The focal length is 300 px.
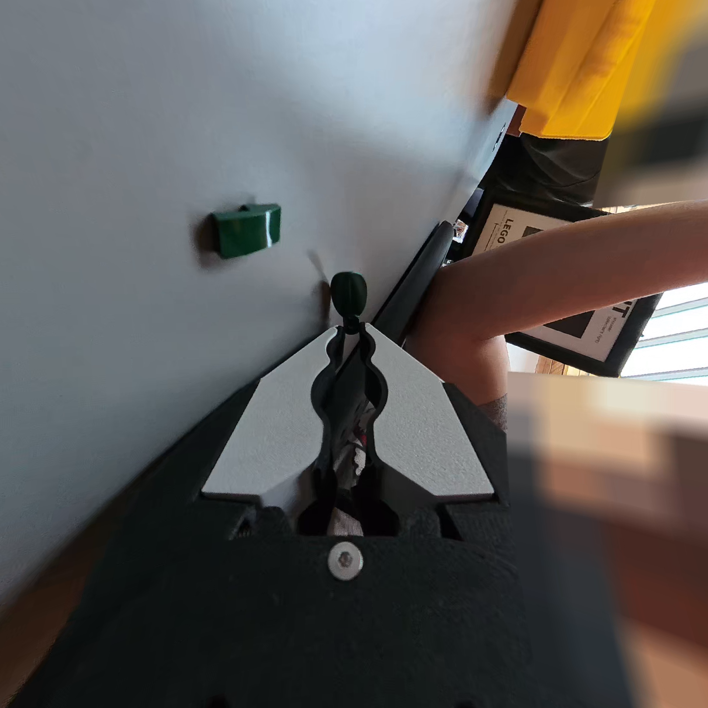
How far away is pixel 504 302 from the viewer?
0.865ft

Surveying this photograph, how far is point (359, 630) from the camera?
0.043m

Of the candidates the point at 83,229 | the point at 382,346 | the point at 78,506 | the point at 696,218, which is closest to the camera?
the point at 83,229

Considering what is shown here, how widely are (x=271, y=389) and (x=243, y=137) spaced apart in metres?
0.064

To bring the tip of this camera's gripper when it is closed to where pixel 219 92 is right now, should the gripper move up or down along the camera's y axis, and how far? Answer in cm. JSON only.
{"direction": "up", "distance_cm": 2.7}

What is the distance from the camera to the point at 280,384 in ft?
0.313

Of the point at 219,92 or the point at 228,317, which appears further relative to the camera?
the point at 228,317

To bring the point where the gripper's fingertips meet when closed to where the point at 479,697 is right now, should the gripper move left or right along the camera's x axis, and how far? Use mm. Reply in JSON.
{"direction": "right", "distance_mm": 16}

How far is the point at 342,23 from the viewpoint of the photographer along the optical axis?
62 mm

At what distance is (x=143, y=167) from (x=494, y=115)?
375mm

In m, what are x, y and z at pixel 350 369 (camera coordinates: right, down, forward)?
(-0.002, 0.011, 0.211)

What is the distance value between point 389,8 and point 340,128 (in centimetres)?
2.9

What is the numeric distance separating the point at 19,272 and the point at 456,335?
0.298m

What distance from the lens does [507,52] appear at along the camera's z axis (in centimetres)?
22.1

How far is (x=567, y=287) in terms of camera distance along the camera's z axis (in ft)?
0.780

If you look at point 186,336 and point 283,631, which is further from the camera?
point 186,336

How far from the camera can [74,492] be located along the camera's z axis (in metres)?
0.057

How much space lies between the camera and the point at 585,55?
247mm

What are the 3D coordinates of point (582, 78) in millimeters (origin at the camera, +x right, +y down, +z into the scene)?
(198, -238, 257)

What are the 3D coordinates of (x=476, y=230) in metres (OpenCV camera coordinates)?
(0.225, -0.226, 0.543)

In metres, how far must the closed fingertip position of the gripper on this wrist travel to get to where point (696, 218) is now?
0.243

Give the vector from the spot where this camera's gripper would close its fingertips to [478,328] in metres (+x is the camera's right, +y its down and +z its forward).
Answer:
(0.120, -0.010, 0.132)

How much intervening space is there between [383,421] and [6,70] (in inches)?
3.20

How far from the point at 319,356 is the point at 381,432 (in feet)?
0.134

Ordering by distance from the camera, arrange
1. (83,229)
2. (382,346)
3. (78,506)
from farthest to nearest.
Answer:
(382,346) → (78,506) → (83,229)

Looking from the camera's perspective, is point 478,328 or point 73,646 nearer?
point 73,646

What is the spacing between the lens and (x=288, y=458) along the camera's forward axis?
0.072 metres
